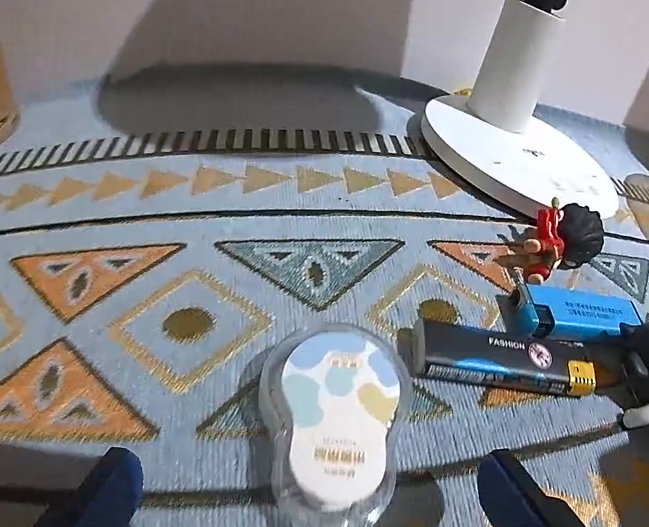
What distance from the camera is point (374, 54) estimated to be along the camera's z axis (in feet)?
1.055

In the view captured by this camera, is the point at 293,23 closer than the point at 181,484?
No

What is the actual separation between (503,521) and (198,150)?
0.761 ft

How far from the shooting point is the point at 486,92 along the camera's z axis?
0.283 metres

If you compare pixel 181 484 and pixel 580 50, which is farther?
pixel 580 50

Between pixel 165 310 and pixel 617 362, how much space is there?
0.205 m

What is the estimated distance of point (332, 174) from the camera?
0.233 metres

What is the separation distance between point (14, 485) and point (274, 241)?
0.470 ft

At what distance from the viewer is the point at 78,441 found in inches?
4.38

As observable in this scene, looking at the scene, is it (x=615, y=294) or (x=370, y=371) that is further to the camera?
(x=615, y=294)

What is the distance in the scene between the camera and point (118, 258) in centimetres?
16.9

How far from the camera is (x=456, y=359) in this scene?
0.144 metres

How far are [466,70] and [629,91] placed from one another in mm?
205

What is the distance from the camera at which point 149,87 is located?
28.9 centimetres

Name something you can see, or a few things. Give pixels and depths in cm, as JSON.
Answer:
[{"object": "patterned cloth", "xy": [187, 257], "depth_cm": 17.5}]

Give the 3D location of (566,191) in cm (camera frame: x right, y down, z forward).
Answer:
(15.5, -5.1, 24.2)

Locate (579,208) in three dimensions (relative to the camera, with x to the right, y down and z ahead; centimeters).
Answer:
(14.1, -3.6, 20.7)

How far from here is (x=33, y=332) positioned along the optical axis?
13.7cm
